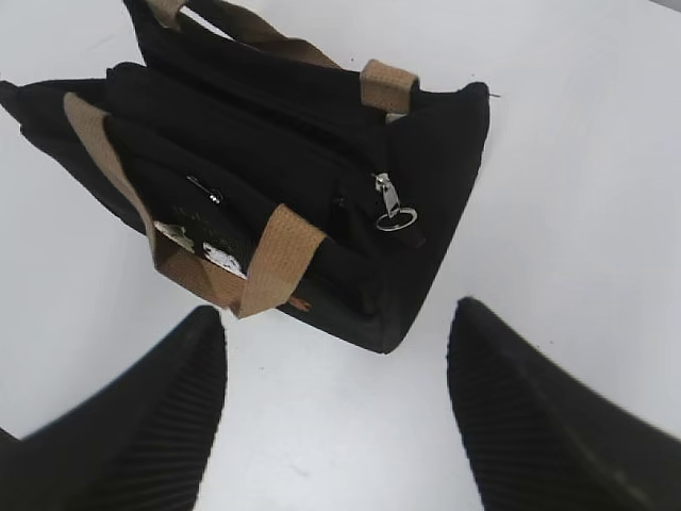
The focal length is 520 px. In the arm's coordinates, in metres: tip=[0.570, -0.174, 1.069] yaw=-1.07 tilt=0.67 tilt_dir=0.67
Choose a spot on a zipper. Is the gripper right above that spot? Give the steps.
Zipper: at (391, 203)
Going straight down, the gripper lands at: (379, 353)
Gap right in the image: about 0.014 m
Gap up in the image: about 0.071 m
Image right, in the arm's axes = (cos(yaw), sin(yaw)) = (cos(-1.07), sin(-1.07)) = (0.480, -0.877)
Image up, in the arm's axes = (-sin(yaw), cos(yaw)) = (0.877, 0.480)
Move = gap right * image right + gap up * image up = 0.014 * (0.480, -0.877) + 0.071 * (0.877, 0.480) = (0.069, 0.022) m
New position = tip + move = (0.570, -0.174) + (0.069, 0.022) = (0.639, -0.152) m
Length of the move = sqrt(0.069^2 + 0.022^2) = 0.072 m
Lined up (within 0.02 m)? 0.072 >= 0.02, so no
